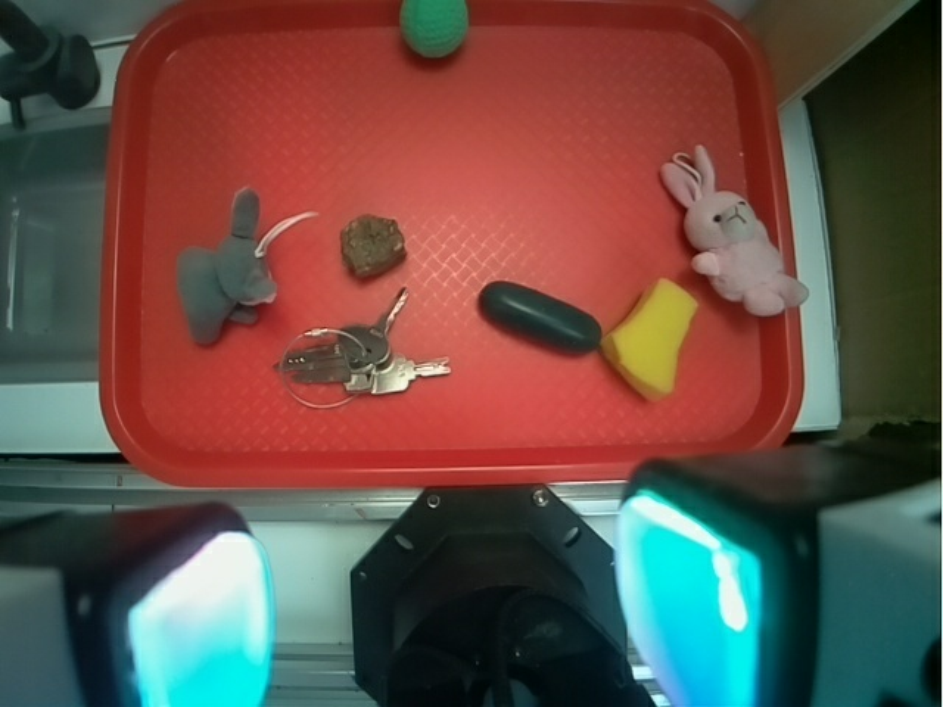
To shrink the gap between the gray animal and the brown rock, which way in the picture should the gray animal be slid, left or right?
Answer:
Right
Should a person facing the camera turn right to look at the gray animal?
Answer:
Yes
